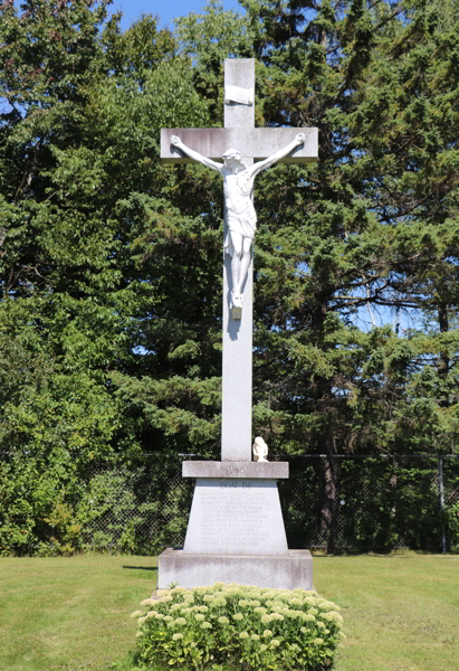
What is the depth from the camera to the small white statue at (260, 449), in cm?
768.8
